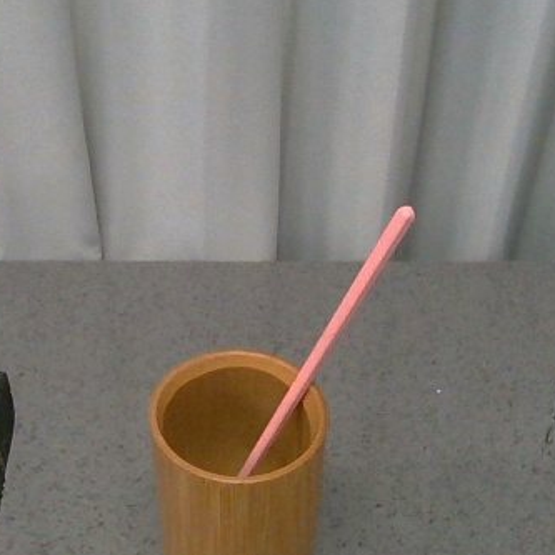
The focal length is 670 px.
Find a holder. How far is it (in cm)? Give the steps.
Location: (240, 542)
Opposite edges: (159, 491), (320, 491)
Size in pixels = 320 - 159 = 161 px
Real size: about 7.2 cm
Distance = focal length * real size / size in pixels = 670 * 7.2 / 161 = 30.0 cm
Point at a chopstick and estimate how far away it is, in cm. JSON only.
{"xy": [325, 342], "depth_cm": 30.3}
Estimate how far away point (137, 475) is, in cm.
42.3
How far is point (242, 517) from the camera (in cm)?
27.9
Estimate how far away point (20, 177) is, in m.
0.58
